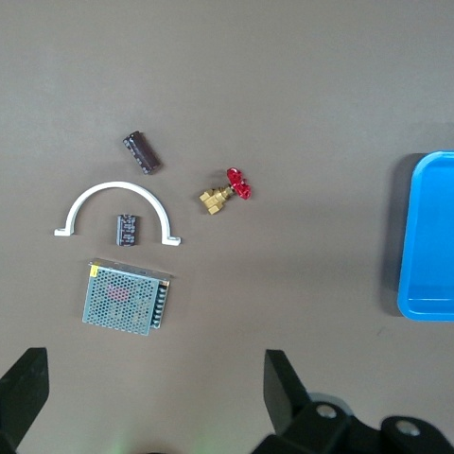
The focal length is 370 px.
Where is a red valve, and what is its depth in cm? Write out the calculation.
Position in the image: (239, 184)
Opposite edges: (229, 168), (247, 198)
Size in the image = √((247 - 229)² + (198 - 168)²) = 35 px
Physical size ≈ 5.1 cm
Distance = focal length · physical size / size in the image = 370 · 5.1 / 35 = 53.9 cm
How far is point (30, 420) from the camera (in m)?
0.13
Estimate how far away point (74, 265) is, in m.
0.61
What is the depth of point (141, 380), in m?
0.65
